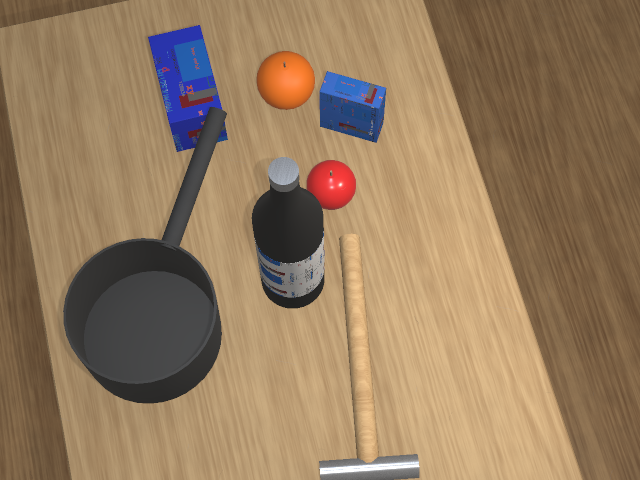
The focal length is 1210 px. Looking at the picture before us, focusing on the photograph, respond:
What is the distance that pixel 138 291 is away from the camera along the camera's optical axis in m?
1.442

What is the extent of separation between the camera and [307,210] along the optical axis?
1.242m

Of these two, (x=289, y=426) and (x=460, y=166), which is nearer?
(x=289, y=426)

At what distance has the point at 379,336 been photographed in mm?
1422

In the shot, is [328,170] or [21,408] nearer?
[328,170]

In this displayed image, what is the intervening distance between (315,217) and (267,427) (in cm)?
27.3

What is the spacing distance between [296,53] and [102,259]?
1.175ft

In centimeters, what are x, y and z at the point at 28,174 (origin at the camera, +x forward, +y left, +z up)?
(150.6, 36.3, 8.2)

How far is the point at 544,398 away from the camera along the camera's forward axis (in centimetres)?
139.2

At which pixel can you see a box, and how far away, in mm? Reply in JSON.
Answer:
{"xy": [352, 106], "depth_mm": 1449}

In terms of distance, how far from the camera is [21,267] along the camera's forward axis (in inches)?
92.41

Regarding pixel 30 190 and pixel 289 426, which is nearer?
pixel 289 426

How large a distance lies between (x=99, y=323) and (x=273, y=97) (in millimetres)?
347

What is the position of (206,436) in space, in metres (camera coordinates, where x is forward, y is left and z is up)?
(1.379, 0.129, -0.224)

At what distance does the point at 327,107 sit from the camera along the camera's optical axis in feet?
4.830

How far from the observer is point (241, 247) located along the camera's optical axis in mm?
1466

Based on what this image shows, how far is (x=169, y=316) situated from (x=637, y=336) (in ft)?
3.798

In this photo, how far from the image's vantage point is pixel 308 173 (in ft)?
4.929
